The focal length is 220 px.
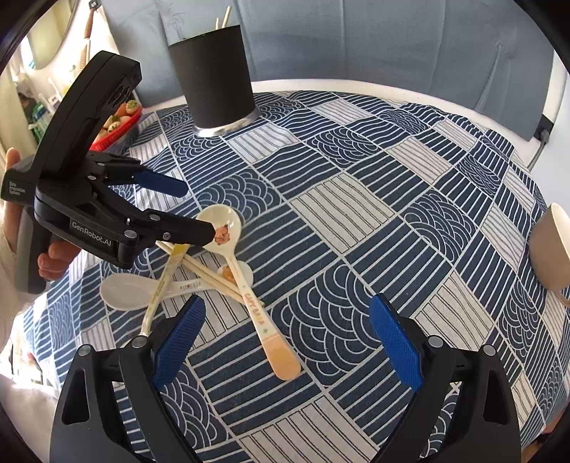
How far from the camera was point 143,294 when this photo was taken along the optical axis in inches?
6.09

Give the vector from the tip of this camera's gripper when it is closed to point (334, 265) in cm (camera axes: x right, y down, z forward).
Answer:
(3.8, -1.4, 3.8)

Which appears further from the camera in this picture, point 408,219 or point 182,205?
point 182,205

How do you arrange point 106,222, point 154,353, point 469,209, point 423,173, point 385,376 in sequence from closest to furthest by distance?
1. point 154,353
2. point 106,222
3. point 385,376
4. point 469,209
5. point 423,173

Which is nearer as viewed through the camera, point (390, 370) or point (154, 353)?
point (154, 353)

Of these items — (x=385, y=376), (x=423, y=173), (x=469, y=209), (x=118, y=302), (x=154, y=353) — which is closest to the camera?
(x=154, y=353)

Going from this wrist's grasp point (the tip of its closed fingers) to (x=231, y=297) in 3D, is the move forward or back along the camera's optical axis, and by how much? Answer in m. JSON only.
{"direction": "forward", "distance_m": 0.031}

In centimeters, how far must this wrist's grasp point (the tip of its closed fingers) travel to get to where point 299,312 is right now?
3.0

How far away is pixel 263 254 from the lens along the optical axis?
17.8 cm

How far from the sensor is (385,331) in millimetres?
89

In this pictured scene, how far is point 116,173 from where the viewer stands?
140 millimetres

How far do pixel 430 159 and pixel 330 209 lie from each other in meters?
0.166

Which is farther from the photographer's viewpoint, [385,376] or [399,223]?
[399,223]

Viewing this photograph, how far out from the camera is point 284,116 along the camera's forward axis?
11.88 inches

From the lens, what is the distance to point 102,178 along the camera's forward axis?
129mm

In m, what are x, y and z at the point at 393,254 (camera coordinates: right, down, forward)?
(0.091, 0.014, 0.166)

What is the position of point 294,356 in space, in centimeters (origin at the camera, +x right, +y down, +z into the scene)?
(0.6, 7.4, 12.1)

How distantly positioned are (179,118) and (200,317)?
1.370 feet

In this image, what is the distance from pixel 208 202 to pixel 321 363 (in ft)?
0.596

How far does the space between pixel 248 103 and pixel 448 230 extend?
0.312m

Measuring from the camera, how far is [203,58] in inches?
7.64

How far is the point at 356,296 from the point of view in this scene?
0.499ft

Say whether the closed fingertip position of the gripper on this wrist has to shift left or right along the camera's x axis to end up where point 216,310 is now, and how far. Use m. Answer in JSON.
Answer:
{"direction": "left", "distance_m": 0.054}

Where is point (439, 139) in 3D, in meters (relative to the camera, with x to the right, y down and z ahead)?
(0.241, -0.152, 0.253)

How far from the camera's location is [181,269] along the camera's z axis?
0.176m

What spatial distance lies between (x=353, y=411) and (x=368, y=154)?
0.840ft

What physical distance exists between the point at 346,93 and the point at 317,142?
0.619ft
